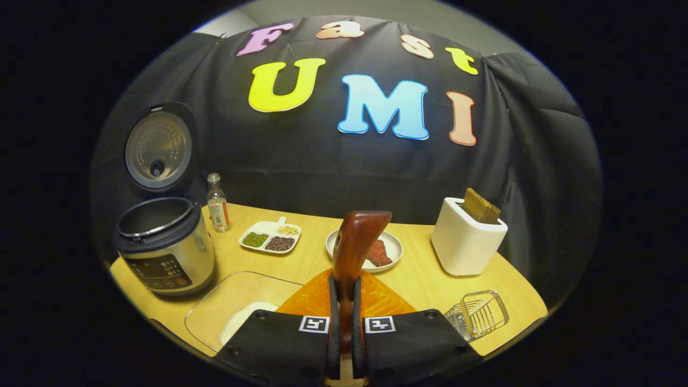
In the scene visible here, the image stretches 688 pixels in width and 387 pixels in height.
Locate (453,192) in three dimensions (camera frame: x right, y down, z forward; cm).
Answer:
(50.9, -2.7, 70.2)

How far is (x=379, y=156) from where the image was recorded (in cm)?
64.7

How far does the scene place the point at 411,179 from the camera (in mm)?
676

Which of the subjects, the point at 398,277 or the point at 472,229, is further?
the point at 398,277

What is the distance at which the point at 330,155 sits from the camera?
643 mm

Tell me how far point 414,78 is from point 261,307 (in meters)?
0.999

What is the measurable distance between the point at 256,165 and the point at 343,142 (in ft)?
1.223

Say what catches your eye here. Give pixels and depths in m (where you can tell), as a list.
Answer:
- white toaster (466, 242): 0.294 m
- cooker (161, 245)
- black cloth wall (333, 172): 0.662 m
- spoon (352, 252): 0.100 m
- wire holder (479, 311)
- clear tray (236, 307)

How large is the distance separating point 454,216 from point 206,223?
2.677ft

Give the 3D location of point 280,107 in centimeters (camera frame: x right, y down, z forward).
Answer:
(-26.0, -40.7, 56.3)

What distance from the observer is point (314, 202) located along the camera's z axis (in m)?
0.696

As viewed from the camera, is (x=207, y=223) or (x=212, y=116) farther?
(x=212, y=116)

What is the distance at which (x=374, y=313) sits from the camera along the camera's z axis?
2.94 inches

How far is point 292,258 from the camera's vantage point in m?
0.391

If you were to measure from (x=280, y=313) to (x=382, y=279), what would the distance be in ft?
1.070

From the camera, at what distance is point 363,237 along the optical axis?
0.323ft

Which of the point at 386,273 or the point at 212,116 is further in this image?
the point at 212,116

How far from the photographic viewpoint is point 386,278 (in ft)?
1.115
